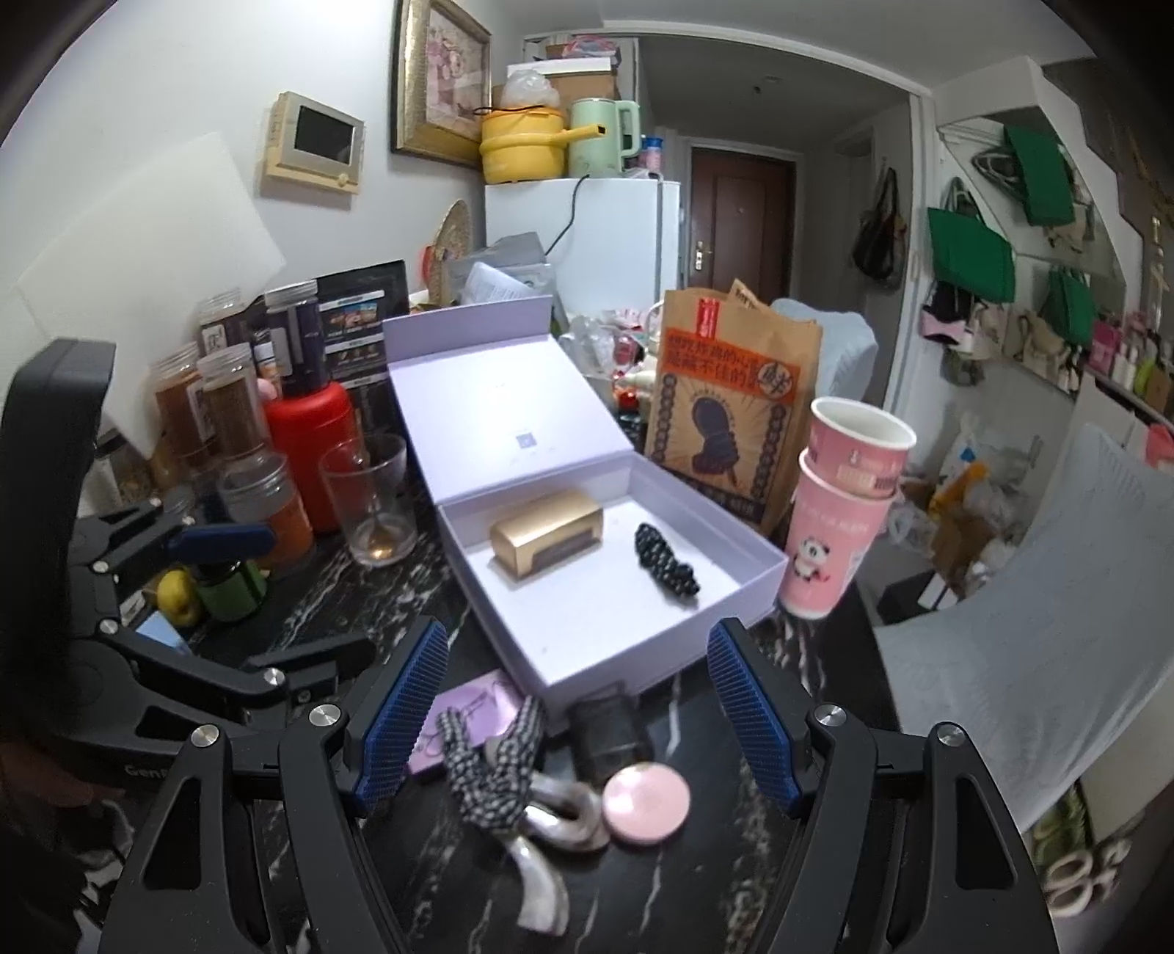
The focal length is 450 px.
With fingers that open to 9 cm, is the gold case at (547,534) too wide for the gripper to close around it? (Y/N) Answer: N
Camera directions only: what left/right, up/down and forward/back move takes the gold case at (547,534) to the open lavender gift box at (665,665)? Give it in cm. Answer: right by 8.8 cm, down by 8.6 cm and back by 10.0 cm
